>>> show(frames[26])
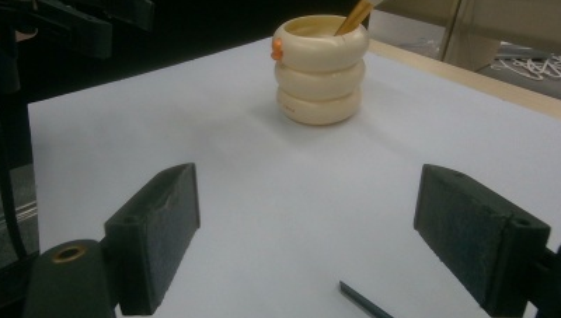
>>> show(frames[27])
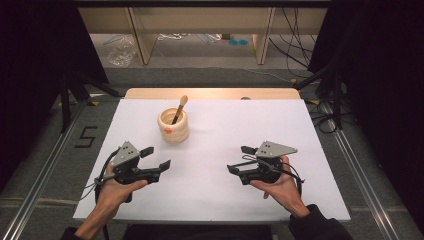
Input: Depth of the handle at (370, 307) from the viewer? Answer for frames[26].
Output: Approximately 19.1 centimetres
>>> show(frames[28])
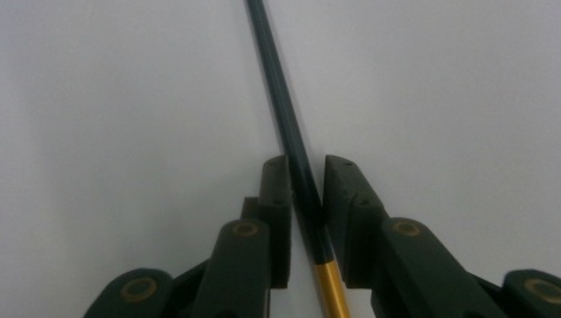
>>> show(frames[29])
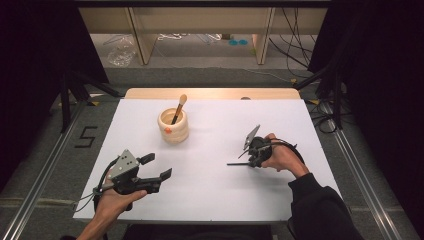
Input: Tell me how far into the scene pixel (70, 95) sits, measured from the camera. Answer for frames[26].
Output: Approximately 43.3 centimetres
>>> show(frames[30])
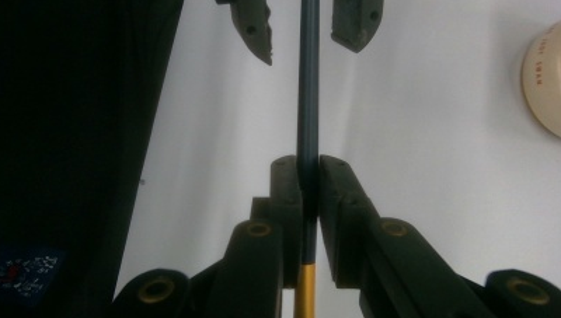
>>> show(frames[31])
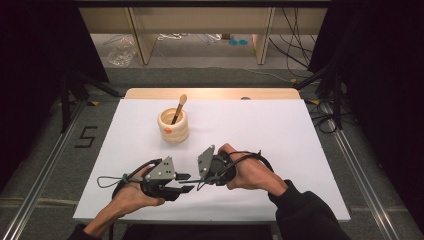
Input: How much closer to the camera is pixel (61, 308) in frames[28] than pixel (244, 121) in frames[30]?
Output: 9.2 centimetres
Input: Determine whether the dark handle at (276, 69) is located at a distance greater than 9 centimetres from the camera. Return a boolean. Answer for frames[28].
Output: True
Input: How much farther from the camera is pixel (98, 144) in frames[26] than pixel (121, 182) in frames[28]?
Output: 23.2 centimetres
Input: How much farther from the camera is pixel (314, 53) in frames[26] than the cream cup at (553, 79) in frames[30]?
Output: 7.4 centimetres
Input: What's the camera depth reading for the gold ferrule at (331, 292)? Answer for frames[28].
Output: Approximately 9.5 centimetres
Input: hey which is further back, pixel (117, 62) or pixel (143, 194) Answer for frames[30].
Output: Pixel (117, 62)
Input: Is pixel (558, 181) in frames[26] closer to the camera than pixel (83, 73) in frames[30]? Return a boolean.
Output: False
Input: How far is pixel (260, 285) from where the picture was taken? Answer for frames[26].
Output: Approximately 20.9 centimetres
